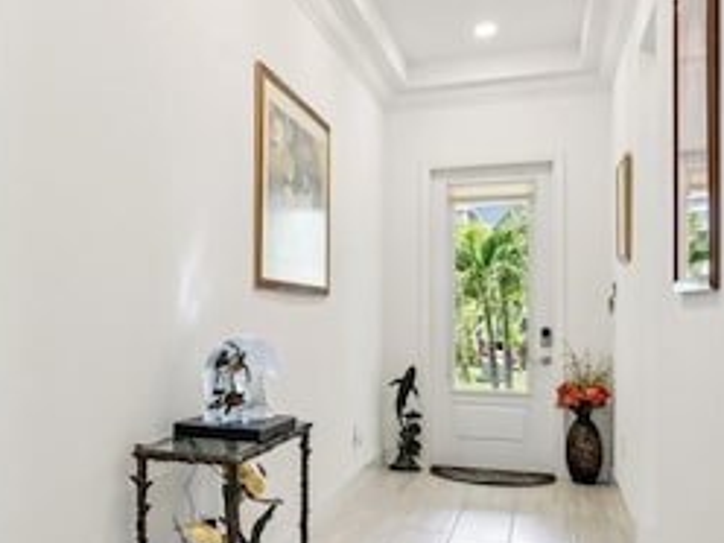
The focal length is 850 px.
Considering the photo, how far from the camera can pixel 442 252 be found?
21.8ft

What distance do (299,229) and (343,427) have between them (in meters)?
1.48

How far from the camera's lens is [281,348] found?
3.91 meters

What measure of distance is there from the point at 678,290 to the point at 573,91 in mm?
3668

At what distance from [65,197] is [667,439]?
2.55m

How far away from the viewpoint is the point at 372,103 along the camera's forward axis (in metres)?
6.12

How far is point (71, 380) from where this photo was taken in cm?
204

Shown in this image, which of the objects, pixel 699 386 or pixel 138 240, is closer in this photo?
pixel 138 240

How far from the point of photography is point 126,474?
236 centimetres

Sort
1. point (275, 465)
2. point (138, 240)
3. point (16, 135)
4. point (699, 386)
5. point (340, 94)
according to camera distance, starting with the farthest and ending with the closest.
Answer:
point (340, 94) > point (275, 465) > point (699, 386) > point (138, 240) > point (16, 135)

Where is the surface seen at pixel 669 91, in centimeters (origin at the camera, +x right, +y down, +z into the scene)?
(103, -63, 340)

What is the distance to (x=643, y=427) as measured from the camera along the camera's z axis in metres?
4.41

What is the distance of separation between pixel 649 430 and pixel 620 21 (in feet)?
7.33

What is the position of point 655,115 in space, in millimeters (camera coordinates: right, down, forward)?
(1156, -646, 3989)

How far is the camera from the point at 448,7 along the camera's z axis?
5.42 meters

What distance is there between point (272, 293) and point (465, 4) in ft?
8.31

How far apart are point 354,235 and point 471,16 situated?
151 cm

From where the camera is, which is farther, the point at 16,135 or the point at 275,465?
the point at 275,465

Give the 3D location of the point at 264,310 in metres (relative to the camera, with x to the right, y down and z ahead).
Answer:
(-0.43, 0.17, 3.64)

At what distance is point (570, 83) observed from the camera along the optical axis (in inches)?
252

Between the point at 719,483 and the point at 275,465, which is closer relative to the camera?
the point at 719,483

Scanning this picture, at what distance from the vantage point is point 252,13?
354cm

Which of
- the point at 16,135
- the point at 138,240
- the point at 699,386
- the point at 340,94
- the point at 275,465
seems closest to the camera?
the point at 16,135
